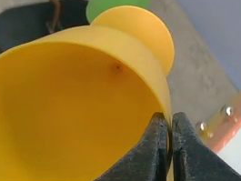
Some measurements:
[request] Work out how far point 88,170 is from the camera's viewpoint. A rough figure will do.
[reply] Maybe 19 cm.
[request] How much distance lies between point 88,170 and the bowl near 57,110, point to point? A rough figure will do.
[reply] Just about 4 cm.
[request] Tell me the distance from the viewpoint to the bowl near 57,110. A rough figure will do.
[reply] Somewhere near 20 cm.
